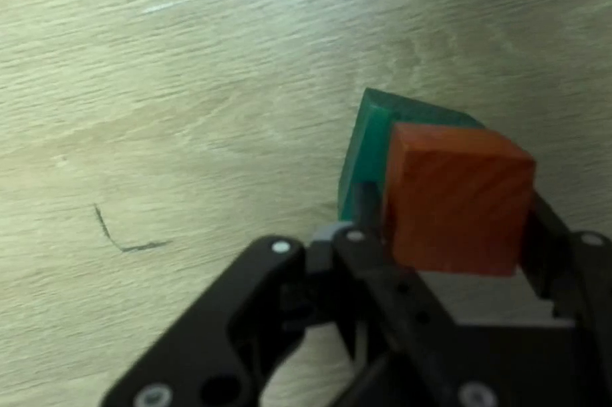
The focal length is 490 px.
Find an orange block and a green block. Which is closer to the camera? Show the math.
Orange block: pixel (460, 172), depth ≈ 13.9 cm
Green block: pixel (385, 109), depth ≈ 17.5 cm
Depths: 13.9 < 17.5
Closer: orange block
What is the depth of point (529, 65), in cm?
21.8
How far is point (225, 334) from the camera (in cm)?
8.9
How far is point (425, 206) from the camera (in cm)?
14.1
